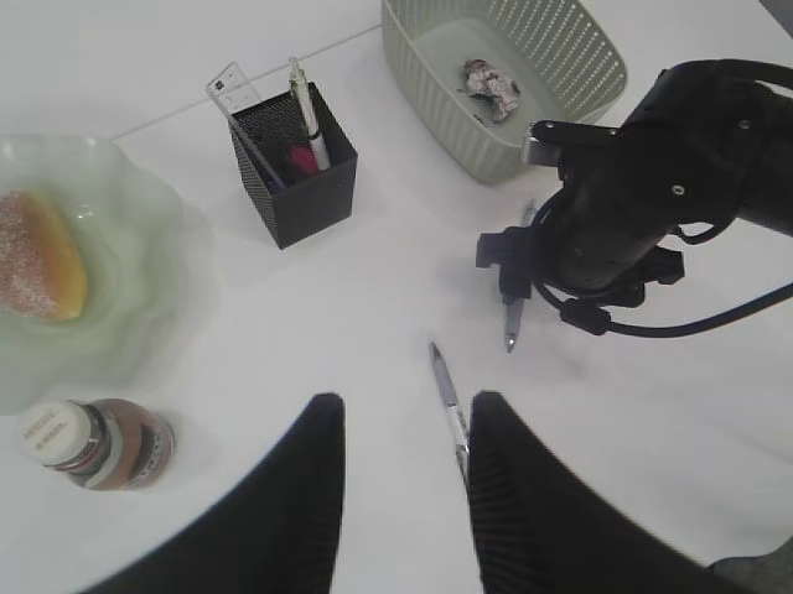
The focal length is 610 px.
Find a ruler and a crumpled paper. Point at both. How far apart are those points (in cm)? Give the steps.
Ruler: at (234, 98), depth: about 43.7 cm
Crumpled paper: at (491, 86), depth: about 57.9 cm
Difference in the image plane: about 21.2 cm
Depth difference = 57.9 - 43.7 = 14.2 cm
Straight-line distance = sqrt(difference in the image plane^2 + depth difference^2) = sqrt(21.2^2 + 14.2^2) = 25.5 cm
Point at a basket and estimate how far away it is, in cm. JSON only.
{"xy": [545, 37], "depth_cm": 58.7}
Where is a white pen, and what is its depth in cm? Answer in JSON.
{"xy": [306, 111], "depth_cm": 46.2}
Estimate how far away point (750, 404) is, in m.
0.539
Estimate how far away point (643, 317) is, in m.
0.554
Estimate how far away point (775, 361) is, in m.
0.555
